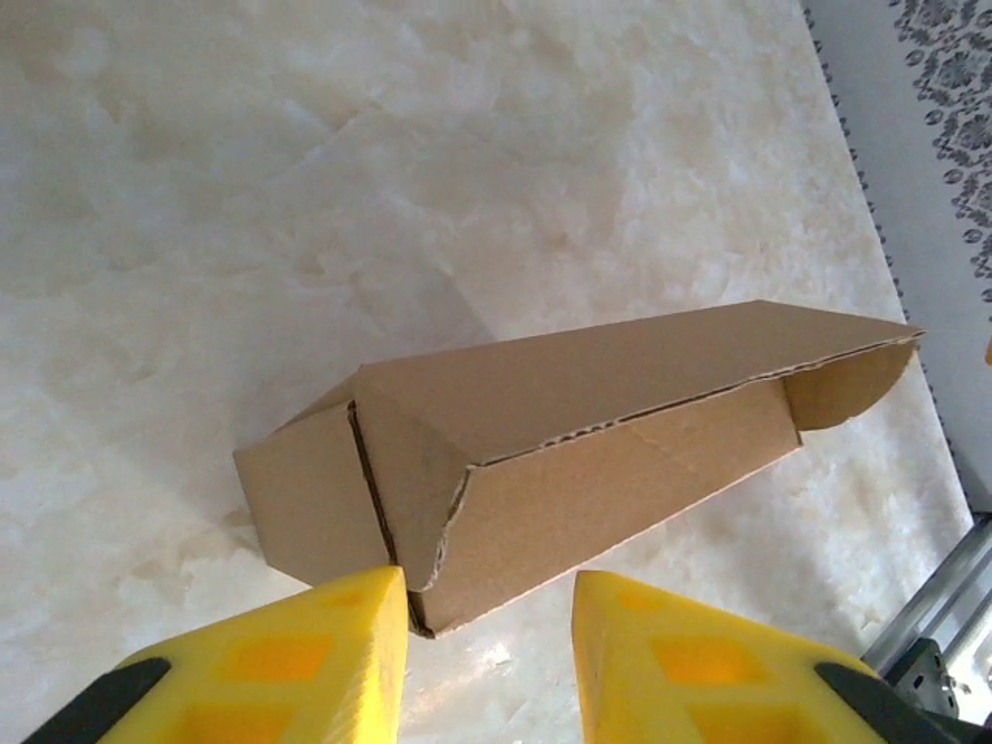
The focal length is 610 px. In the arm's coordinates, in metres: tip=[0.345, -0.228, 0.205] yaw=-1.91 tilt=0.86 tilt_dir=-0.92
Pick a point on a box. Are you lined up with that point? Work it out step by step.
Box: pixel (473, 440)
Spot straight below the gripper: (416, 584)
Error right in the picture ~ -0.002 m
Error up in the picture ~ 0.025 m
Picture right, in the arm's axes = (cos(yaw), sin(yaw)) = (cos(-1.91), sin(-1.91)) = (-0.333, -0.943)
Picture up, in the arm's axes = (-sin(yaw), cos(yaw)) = (0.943, -0.333)
Move = error right * picture right + error up * picture up = -0.002 * (-0.333, -0.943) + 0.025 * (0.943, -0.333) = (0.024, -0.006) m
New position = tip + move = (0.345, -0.228) + (0.024, -0.006) = (0.369, -0.234) m
Length of the move = sqrt(0.024**2 + (-0.006)**2) = 0.025 m
Lined up (within 0.02 m)? 0.025 >= 0.02, so no
